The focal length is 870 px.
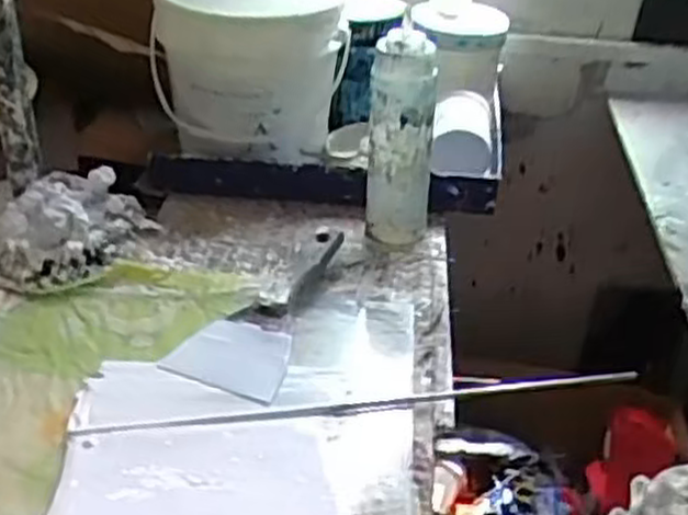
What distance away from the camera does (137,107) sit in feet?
3.501

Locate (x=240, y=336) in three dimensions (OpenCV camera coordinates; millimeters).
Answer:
(-82, 63, 695)

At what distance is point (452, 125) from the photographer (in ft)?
3.166

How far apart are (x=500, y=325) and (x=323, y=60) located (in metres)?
0.593

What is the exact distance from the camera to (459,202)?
0.918 meters

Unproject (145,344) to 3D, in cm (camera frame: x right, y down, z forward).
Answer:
(-16.1, 7.1, 71.0)

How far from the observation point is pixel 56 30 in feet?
3.357

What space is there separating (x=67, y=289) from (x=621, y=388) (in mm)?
887

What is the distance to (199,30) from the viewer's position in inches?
33.39

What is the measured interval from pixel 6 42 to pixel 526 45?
2.072ft

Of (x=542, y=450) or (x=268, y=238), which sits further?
(x=542, y=450)

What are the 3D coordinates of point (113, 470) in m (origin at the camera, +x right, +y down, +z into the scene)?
(-0.153, 0.142, 0.582)

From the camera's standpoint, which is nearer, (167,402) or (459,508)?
(167,402)

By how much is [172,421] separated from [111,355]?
10.0 cm

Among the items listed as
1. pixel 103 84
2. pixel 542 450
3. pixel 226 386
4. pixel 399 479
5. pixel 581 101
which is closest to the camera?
pixel 399 479

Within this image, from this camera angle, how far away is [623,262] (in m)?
1.323

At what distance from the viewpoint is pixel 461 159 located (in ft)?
2.957

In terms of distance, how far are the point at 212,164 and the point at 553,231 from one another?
59.2 cm

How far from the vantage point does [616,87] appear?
3.876ft

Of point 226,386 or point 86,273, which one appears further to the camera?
point 86,273

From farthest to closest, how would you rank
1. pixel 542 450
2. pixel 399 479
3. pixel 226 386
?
pixel 542 450
pixel 226 386
pixel 399 479

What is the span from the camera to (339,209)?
928 millimetres

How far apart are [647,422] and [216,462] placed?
77.4 cm
